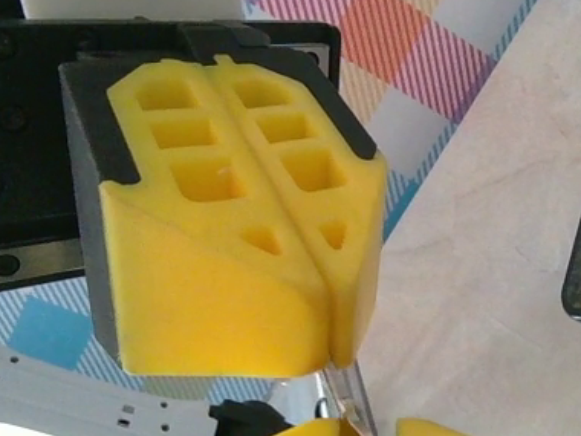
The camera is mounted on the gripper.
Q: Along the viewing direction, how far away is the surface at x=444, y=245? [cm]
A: 56.9
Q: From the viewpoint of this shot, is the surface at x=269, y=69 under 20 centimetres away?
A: yes
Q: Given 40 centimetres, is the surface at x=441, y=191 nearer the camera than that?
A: no
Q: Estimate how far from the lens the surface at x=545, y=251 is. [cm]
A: 42.4
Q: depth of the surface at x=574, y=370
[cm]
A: 35.0
